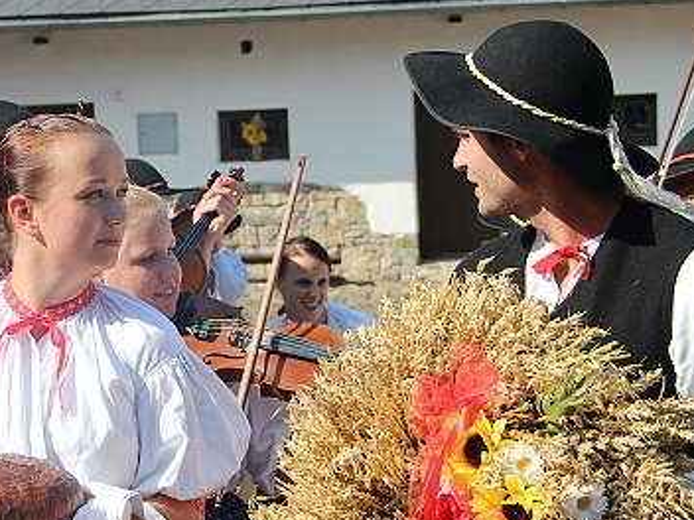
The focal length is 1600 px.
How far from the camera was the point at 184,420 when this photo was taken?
2.84m

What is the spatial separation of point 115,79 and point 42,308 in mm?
16273

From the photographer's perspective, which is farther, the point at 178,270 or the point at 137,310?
the point at 178,270

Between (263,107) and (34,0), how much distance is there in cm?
289

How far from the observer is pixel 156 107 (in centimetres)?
1886

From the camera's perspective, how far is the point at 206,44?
1883 centimetres

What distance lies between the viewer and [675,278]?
273 cm

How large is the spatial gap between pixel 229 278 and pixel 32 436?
4.44 m

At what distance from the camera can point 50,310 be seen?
9.69ft

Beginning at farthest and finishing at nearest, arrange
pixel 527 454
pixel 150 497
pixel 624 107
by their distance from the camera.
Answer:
pixel 624 107, pixel 150 497, pixel 527 454

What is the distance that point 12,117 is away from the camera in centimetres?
439

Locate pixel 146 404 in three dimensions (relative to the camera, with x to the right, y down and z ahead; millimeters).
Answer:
(-360, 260, 2851)

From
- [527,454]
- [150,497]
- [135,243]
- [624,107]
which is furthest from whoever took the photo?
[624,107]

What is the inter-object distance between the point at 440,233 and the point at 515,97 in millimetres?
16699

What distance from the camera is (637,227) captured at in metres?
2.84

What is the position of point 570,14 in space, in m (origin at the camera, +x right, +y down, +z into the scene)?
(2.50, -2.75, 18.22)

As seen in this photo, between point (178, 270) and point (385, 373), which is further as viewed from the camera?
point (178, 270)

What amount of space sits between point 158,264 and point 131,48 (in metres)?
15.3

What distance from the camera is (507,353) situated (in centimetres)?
247

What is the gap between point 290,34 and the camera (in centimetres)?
1865

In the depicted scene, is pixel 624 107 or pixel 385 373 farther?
pixel 624 107

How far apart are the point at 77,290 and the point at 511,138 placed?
0.85 meters

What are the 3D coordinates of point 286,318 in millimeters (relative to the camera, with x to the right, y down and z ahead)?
(-215, 208, 5696)
